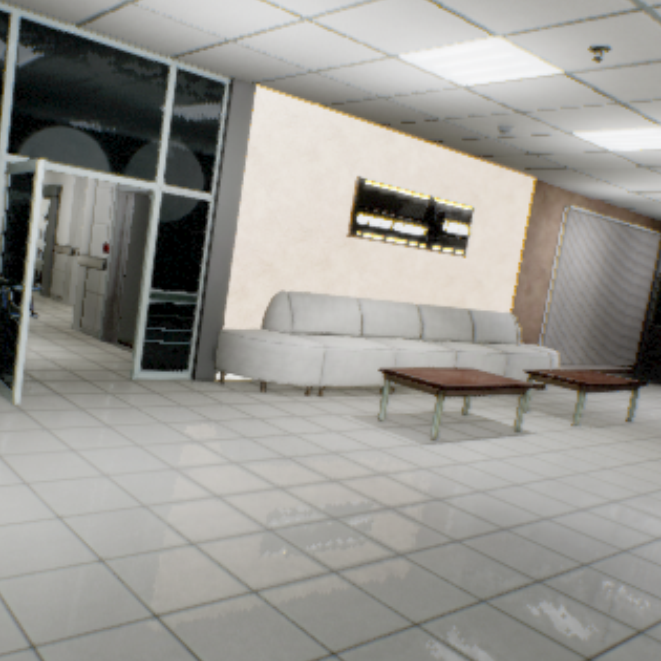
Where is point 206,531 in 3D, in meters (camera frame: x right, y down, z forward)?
(-0.67, 1.06, 3.48)

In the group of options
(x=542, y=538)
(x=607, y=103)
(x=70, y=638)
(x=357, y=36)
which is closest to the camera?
(x=70, y=638)

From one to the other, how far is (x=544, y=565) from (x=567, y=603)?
1.41ft

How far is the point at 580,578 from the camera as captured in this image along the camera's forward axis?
151 inches

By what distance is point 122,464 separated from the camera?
14.0ft

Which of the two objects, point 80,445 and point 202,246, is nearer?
point 80,445

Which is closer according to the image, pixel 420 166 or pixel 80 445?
pixel 80 445

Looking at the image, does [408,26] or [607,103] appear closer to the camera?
[408,26]

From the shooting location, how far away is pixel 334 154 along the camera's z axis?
8.26 m

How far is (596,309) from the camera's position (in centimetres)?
1338

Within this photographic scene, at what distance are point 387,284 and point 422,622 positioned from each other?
6632 millimetres

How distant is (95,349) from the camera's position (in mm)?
8296

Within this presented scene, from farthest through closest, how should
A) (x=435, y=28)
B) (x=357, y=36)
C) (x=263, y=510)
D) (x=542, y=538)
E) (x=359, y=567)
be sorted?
(x=357, y=36)
(x=435, y=28)
(x=542, y=538)
(x=263, y=510)
(x=359, y=567)

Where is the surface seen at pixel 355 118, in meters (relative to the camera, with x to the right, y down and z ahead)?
(0.25, -2.60, 8.35)

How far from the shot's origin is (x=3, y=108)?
5.50m

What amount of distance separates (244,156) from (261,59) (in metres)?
1.24

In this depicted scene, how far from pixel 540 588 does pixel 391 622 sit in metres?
1.03

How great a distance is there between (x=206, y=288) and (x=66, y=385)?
1.88 metres

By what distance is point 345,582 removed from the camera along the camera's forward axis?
3.23 m

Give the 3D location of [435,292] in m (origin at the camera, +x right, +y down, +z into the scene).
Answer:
(1.45, -0.55, 10.12)

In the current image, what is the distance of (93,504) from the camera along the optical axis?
3.54 meters

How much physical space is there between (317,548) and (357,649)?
2.92 feet

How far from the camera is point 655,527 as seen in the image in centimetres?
499
